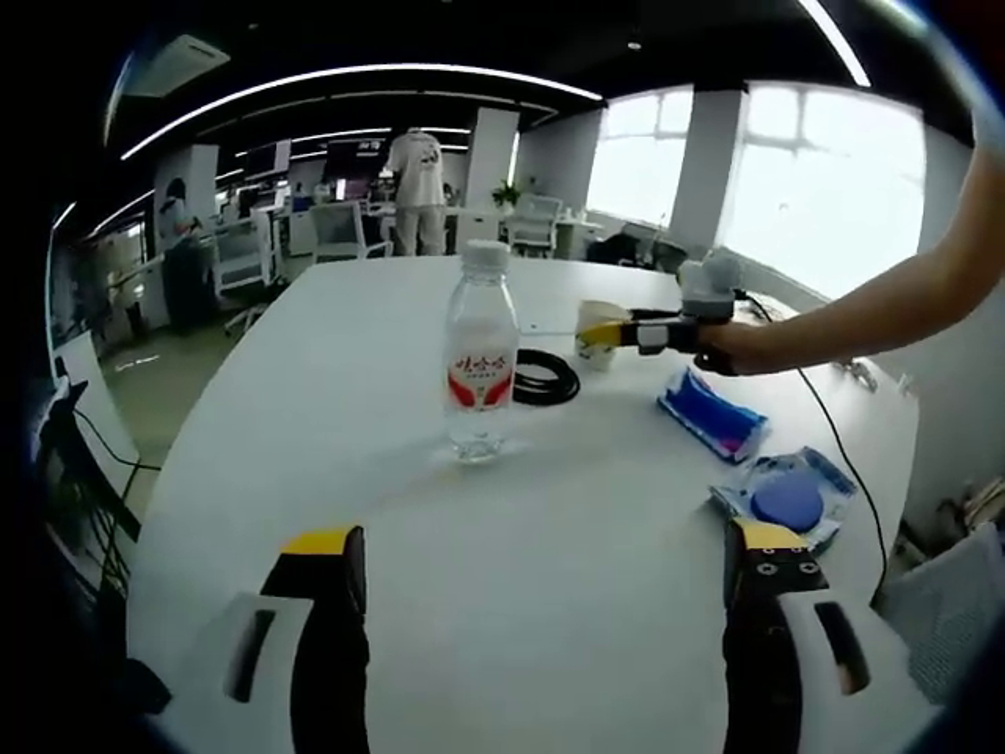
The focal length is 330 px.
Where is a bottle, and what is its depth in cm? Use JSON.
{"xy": [482, 333], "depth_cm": 21.1}
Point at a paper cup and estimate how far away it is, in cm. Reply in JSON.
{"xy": [594, 313], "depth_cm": 40.4}
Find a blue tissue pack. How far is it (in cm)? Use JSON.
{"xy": [730, 431], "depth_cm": 33.4}
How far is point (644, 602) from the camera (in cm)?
18.2
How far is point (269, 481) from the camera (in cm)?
20.7
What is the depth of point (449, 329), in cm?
21.1
